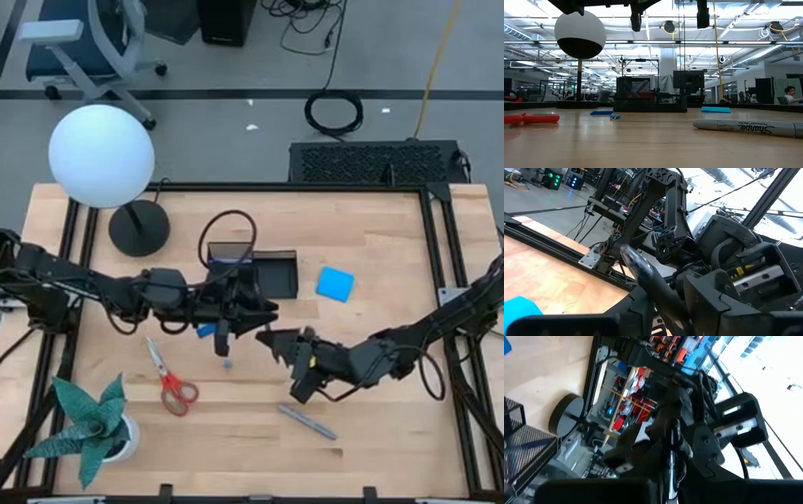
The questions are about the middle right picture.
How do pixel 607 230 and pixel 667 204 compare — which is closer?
pixel 667 204

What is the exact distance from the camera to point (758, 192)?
337.5 cm

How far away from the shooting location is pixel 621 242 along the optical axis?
0.494 m

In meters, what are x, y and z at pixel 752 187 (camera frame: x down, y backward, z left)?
(-1.549, -3.496, -2.295)

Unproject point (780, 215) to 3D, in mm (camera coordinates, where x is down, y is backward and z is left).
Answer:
(-751, -2978, -2515)

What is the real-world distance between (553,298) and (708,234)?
37.7cm

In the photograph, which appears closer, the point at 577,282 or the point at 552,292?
the point at 552,292

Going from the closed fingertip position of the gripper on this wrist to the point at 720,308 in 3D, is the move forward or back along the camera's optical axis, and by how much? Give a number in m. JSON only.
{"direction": "back", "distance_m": 0.051}

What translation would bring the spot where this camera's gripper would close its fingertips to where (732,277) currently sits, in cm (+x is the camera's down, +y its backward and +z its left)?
(0.8, -6.2, -7.9)

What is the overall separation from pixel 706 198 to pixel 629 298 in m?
5.202

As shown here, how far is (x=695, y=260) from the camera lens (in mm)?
242

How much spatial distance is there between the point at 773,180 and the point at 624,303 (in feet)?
1.998

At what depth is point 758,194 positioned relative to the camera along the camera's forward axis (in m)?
3.359

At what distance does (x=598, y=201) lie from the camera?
0.935m

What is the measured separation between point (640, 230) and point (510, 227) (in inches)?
23.45

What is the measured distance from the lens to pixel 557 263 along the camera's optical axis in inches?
18.53

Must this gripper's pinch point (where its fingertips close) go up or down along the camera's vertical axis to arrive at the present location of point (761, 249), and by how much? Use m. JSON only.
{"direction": "up", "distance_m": 0.024}

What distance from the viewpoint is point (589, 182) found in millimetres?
5149

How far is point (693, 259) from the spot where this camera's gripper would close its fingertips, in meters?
0.144

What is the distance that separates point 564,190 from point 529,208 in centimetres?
248.4

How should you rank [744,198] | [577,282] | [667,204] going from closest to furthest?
[667,204] → [577,282] → [744,198]

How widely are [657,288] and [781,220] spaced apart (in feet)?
12.863

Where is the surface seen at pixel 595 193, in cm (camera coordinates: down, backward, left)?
(-39.1, -96.9, 38.0)

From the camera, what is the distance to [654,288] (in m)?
0.076

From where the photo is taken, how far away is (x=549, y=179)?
3880 mm

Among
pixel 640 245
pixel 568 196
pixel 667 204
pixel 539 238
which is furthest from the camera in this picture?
pixel 568 196

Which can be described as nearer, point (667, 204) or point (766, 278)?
point (766, 278)
